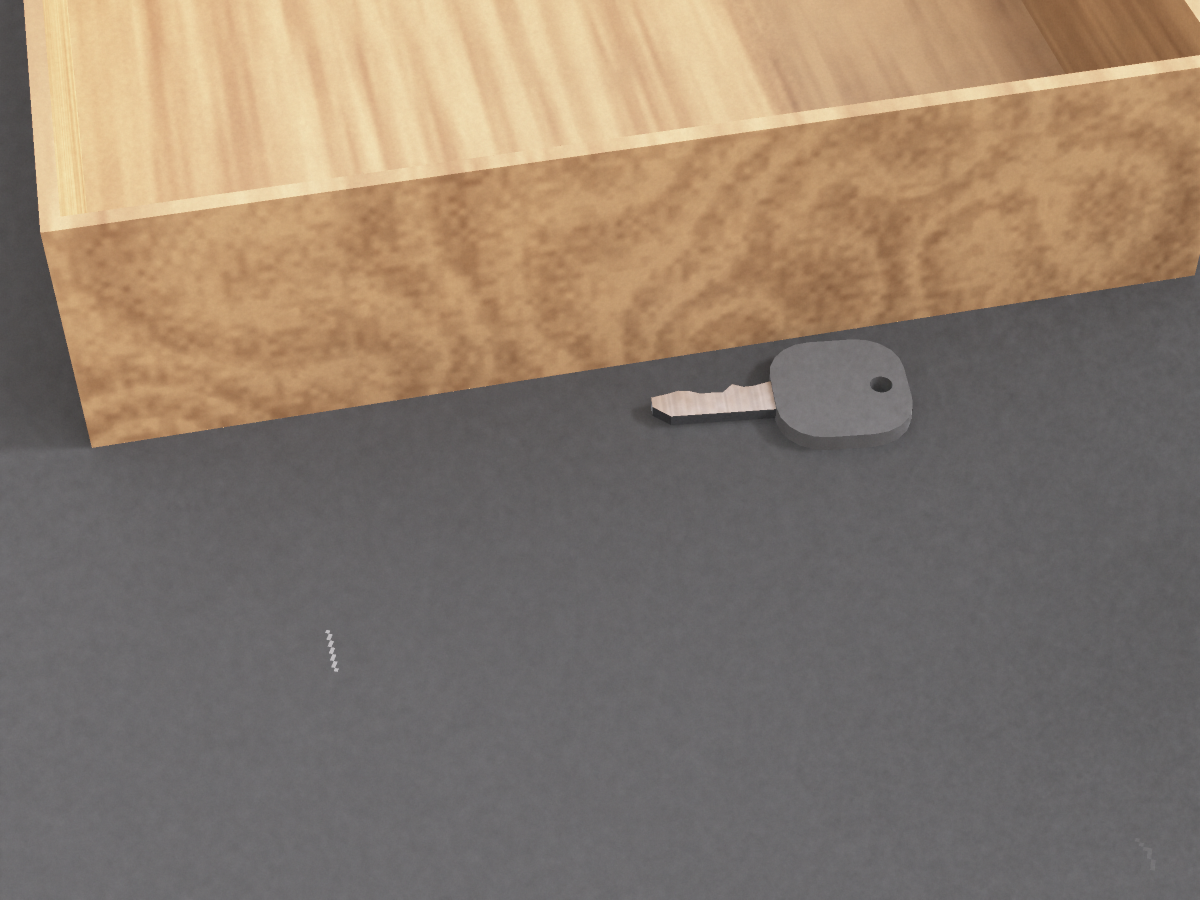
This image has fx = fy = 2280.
Operator: What is the distance between the camera and the key seen at column 812, row 397 (centimeters)? Roughly is fine.
Robot: 40
Operator: What is the distance between the camera and the surface at column 195, row 539 (centimeters)? Roughly is fine.
Robot: 38
Operator: What is the distance between the camera and the surface at column 140, row 353 (centimeters)? Roughly is fine.
Robot: 38
